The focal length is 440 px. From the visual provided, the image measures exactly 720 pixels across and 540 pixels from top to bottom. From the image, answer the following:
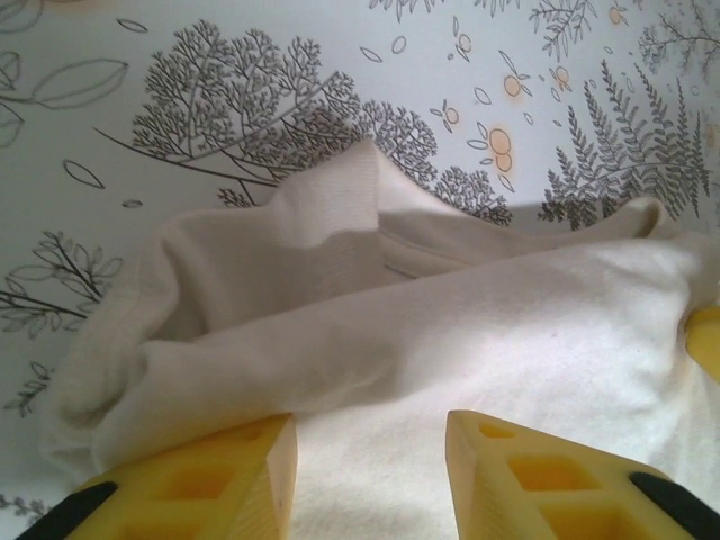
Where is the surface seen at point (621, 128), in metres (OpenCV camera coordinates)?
(0.124, -0.068, 0.208)

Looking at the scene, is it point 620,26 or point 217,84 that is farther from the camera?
point 620,26

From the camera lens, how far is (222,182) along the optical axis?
112 mm

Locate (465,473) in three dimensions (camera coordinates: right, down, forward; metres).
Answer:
(0.018, 0.037, 0.079)

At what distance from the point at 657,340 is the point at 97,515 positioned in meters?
0.182

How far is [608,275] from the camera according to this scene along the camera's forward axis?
156 millimetres

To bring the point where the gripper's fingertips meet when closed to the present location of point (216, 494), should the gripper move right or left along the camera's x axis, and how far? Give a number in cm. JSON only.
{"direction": "left", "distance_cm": 2.6}

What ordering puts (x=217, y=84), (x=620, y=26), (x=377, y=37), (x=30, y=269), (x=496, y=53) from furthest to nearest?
1. (x=620, y=26)
2. (x=496, y=53)
3. (x=377, y=37)
4. (x=217, y=84)
5. (x=30, y=269)

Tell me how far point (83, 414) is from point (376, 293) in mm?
67

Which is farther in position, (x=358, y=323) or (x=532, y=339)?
(x=532, y=339)

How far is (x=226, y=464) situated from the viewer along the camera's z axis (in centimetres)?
7.0

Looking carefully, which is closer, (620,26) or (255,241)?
(255,241)

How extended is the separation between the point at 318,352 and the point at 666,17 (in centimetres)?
26.8

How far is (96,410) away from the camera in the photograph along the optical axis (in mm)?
84

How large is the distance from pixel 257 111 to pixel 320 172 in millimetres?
24

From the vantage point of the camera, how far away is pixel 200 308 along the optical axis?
102 millimetres

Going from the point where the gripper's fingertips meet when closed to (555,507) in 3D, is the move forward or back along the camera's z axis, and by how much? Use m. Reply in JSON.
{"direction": "back", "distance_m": 0.036}

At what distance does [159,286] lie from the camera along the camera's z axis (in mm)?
96

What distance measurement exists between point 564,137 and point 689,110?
11.9cm

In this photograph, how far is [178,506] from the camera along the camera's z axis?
5.8 centimetres

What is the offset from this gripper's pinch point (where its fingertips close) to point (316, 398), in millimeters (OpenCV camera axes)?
(-12, -7, 0)

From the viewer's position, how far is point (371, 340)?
10.3 cm

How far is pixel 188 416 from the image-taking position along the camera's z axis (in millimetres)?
76

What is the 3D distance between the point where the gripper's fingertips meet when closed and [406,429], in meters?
0.024

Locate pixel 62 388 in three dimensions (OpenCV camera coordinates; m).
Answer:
(-0.057, 0.022, 0.082)

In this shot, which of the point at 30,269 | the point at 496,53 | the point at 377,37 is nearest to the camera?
the point at 30,269

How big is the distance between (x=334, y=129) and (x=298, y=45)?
0.025 metres
